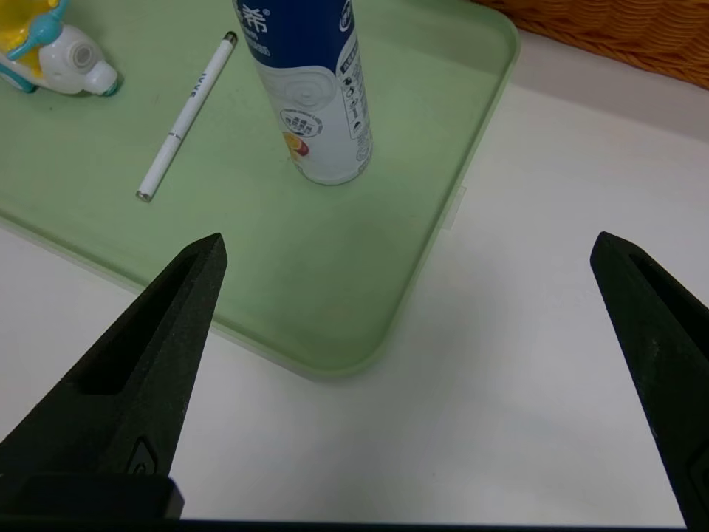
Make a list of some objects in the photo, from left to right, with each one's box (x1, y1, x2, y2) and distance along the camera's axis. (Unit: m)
white pen: [136, 32, 237, 202]; 0.315 m
blue and white can: [233, 0, 372, 185]; 0.195 m

